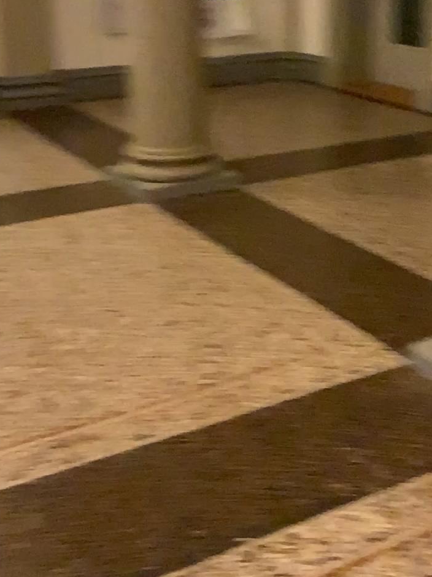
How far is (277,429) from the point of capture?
286cm

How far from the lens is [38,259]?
168 inches

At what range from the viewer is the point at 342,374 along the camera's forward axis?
10.3ft

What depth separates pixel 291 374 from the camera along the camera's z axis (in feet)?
10.4

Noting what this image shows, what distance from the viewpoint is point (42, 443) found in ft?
9.39

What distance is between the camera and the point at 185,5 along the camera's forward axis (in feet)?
15.8

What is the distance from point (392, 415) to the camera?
2.90 metres

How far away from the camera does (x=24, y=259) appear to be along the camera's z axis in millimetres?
4265
